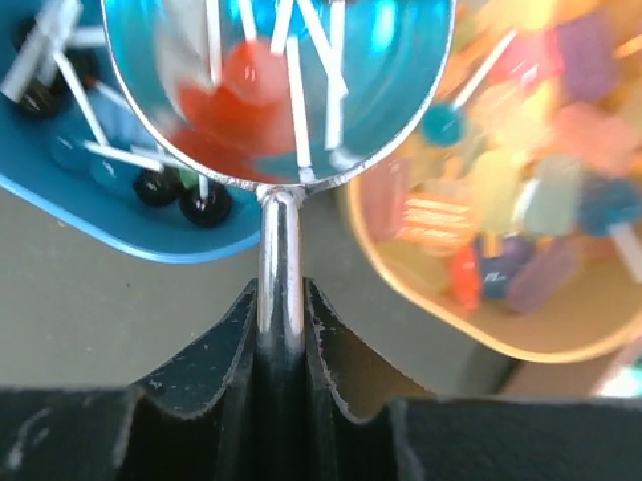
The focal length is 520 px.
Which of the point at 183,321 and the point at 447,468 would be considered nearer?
the point at 447,468

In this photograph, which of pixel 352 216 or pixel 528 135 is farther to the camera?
pixel 528 135

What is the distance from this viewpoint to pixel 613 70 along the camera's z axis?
16.6 centimetres

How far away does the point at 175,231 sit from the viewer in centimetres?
15.0

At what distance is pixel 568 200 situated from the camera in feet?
0.573

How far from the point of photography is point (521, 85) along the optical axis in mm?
171

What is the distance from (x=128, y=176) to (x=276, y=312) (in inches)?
3.33

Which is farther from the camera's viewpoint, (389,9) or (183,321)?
(183,321)

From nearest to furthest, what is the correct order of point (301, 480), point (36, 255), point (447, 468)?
point (447, 468) < point (301, 480) < point (36, 255)

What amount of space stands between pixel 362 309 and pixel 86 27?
127mm

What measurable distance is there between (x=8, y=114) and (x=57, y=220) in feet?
0.129

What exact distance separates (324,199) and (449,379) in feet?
0.270

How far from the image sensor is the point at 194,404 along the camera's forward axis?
6.8 centimetres

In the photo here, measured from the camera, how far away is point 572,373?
0.166 meters

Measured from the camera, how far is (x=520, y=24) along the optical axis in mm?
168

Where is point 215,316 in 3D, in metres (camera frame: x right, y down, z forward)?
(-0.037, 0.026, 0.182)

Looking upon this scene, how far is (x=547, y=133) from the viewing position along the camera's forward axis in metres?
0.174

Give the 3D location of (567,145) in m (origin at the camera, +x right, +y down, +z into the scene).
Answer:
(0.081, -0.031, 0.173)

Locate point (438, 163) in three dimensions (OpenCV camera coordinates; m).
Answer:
(0.037, -0.025, 0.166)

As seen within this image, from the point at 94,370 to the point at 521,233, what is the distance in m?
0.154

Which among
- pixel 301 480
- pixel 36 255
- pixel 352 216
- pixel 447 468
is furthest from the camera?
pixel 36 255

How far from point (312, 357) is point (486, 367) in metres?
0.123

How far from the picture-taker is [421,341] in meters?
0.192
